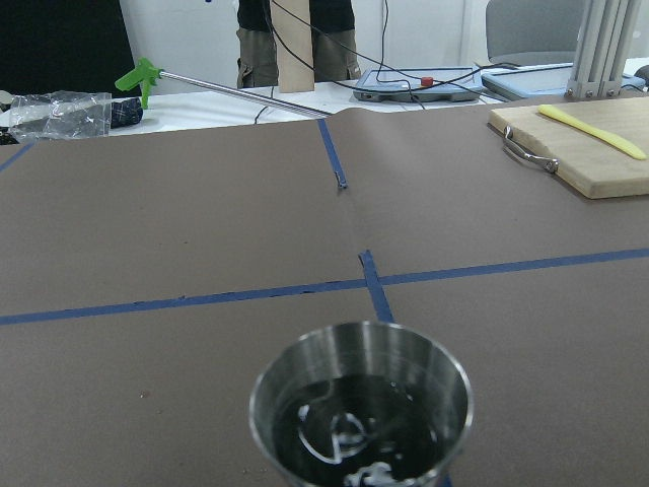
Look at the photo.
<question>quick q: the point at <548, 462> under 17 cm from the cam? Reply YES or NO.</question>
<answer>NO</answer>
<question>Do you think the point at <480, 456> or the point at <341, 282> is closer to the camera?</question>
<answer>the point at <480, 456></answer>
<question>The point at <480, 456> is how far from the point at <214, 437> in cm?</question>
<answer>approximately 12.8 cm</answer>
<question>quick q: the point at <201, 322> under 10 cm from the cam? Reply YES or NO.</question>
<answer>NO</answer>
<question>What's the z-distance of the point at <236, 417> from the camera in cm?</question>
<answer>approximately 24.5 cm</answer>
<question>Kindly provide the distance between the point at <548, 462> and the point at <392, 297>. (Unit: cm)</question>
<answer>approximately 13.6 cm</answer>
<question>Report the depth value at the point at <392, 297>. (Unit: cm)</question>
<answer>approximately 32.1 cm</answer>
